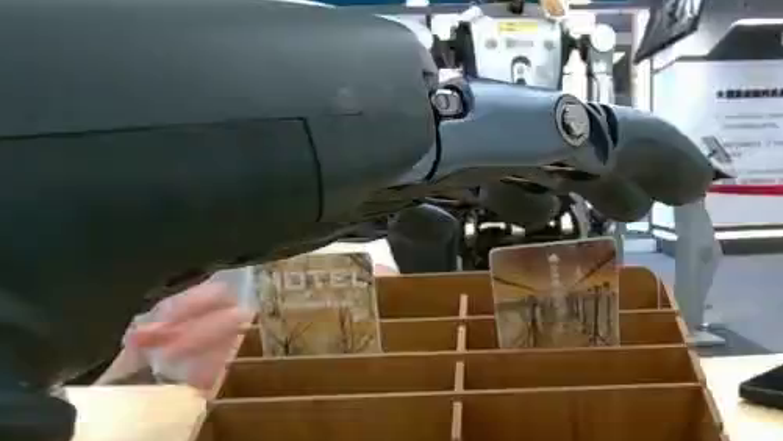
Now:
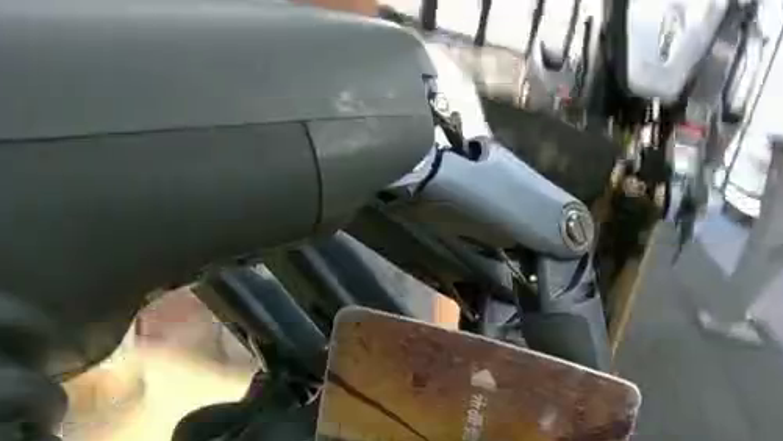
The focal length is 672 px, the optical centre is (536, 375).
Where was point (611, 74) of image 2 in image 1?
hidden
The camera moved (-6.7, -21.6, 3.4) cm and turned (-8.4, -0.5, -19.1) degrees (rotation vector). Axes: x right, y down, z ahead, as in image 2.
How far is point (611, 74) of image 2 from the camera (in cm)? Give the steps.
Same point in image 1: hidden, so can't triangulate
Depth by eye ≈ 217.8 cm
